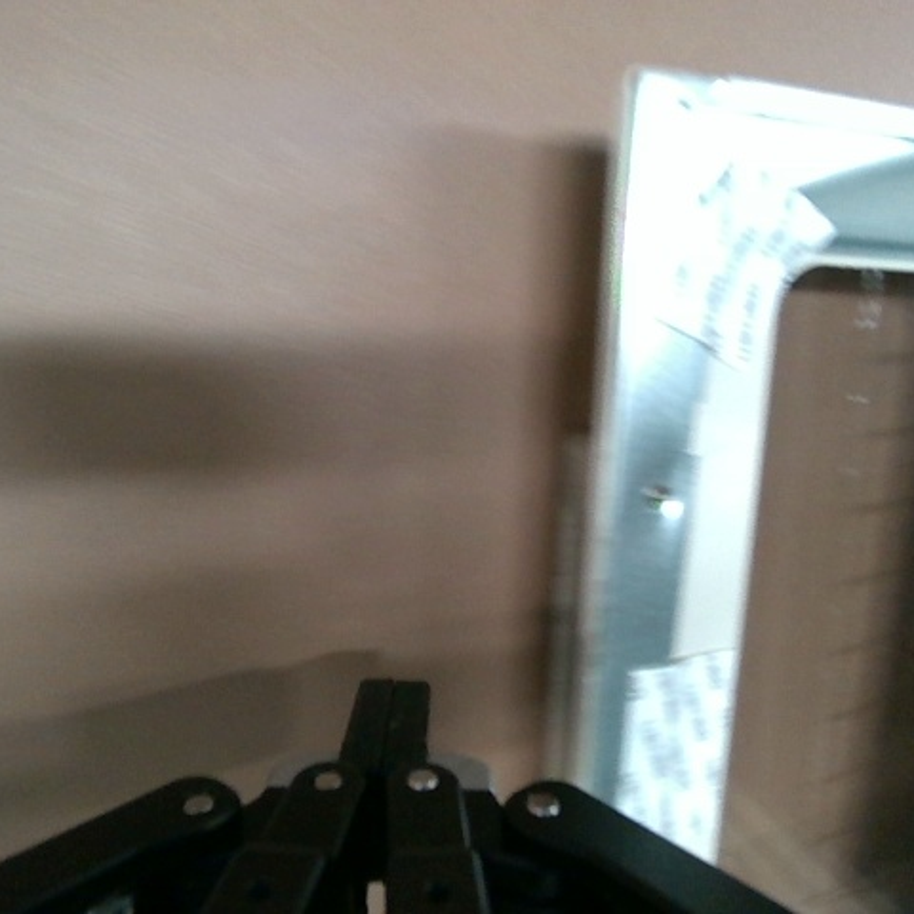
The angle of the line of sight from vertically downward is 24 degrees.
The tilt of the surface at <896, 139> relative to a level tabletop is 1 degree.
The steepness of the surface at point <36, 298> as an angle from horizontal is 0 degrees.
